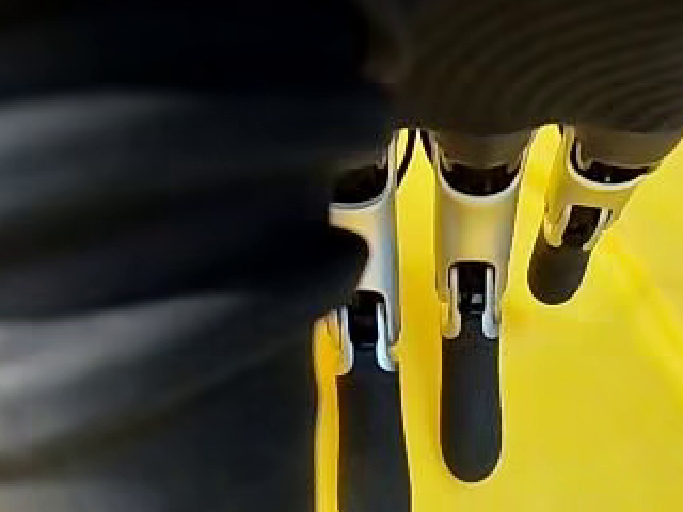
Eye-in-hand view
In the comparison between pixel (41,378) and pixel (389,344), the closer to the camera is pixel (41,378).
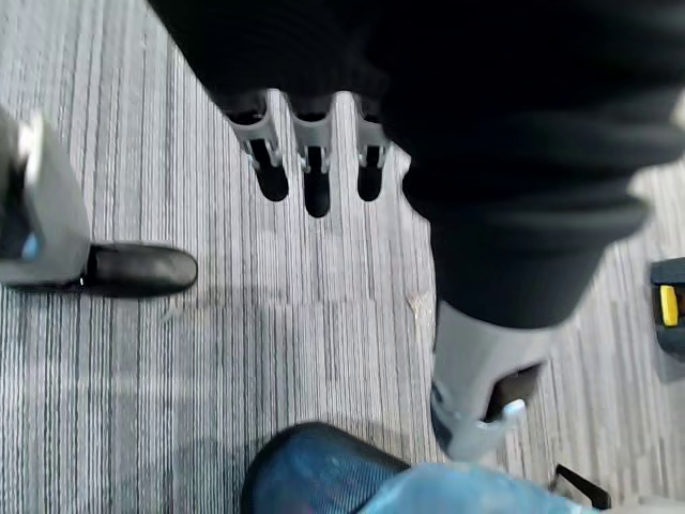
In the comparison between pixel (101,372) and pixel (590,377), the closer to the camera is pixel (101,372).
